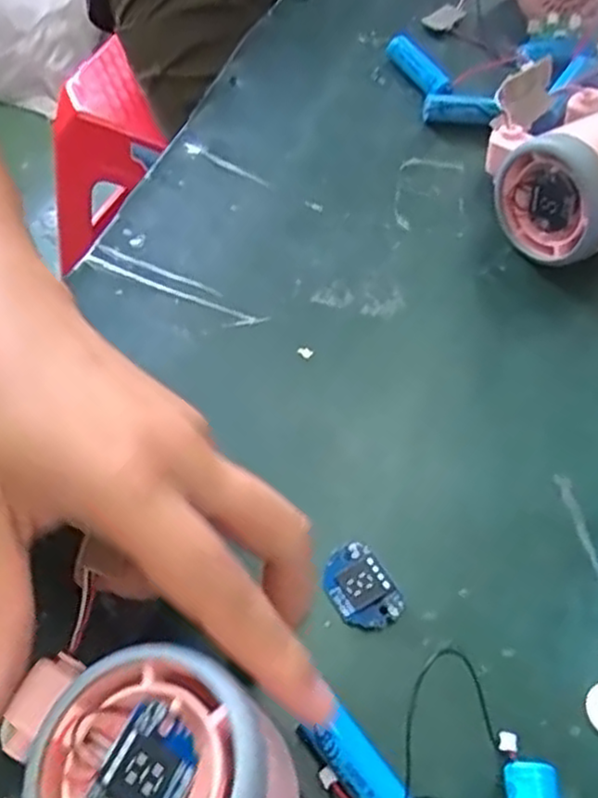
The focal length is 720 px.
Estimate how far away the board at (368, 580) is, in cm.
24.8
